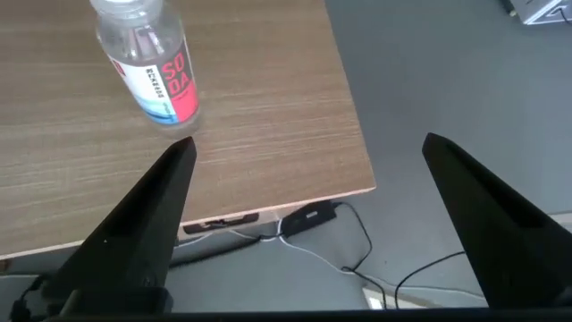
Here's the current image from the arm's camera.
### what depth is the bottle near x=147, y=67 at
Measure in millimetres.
Maybe 209 millimetres.

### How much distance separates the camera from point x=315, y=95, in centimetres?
About 40.9 centimetres.

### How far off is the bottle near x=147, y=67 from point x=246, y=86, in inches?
I'd say 7.5 inches.

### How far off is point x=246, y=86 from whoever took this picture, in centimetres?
Approximately 39.1 centimetres.

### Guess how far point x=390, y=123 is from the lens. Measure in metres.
About 1.301 metres.

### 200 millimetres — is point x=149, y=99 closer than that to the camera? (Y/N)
N.

